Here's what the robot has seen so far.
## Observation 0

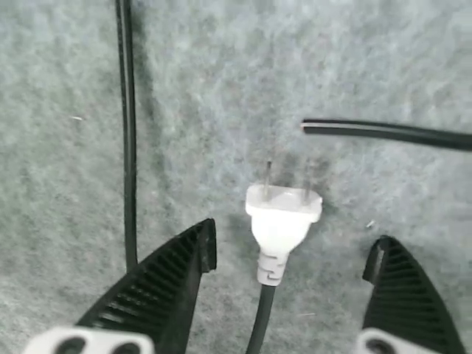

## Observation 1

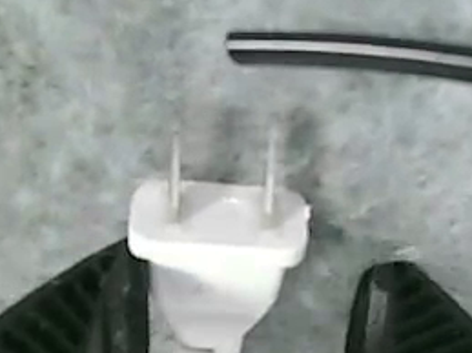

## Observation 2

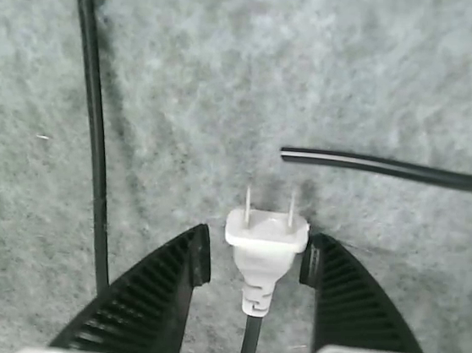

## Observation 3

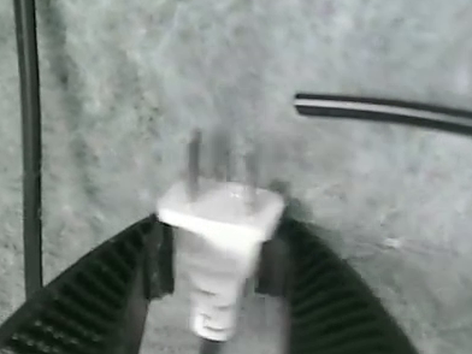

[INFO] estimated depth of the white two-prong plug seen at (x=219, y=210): 12 cm
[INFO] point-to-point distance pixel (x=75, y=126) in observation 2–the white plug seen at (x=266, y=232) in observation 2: 7 cm
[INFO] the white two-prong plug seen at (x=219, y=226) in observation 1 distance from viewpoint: 11 cm
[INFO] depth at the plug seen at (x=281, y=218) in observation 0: 11 cm
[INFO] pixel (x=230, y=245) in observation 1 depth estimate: 11 cm
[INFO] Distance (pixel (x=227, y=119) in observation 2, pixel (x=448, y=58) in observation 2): 5 cm
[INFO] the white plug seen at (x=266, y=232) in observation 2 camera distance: 11 cm
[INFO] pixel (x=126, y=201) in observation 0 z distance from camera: 13 cm
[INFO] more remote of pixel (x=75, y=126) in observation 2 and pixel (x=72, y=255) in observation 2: Pixel (x=72, y=255) in observation 2
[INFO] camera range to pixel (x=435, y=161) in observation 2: 9 cm
